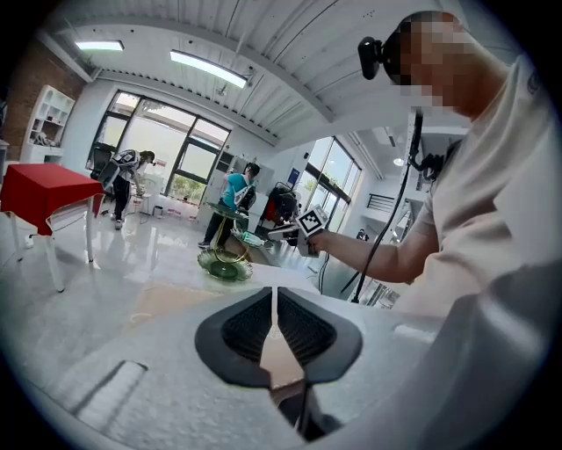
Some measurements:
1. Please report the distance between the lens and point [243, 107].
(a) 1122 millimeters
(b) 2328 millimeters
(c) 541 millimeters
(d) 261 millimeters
(b) 2328 millimeters
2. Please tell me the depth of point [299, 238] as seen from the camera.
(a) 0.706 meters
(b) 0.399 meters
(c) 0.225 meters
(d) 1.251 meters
(b) 0.399 meters
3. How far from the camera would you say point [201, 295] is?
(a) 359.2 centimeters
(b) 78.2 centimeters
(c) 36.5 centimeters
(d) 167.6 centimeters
(c) 36.5 centimeters
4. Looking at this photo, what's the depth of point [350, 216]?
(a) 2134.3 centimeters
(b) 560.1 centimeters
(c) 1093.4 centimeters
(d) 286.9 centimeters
(b) 560.1 centimeters
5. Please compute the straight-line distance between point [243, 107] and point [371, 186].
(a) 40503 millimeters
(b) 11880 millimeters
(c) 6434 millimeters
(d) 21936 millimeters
(c) 6434 millimeters
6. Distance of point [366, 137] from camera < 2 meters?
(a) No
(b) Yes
(a) No
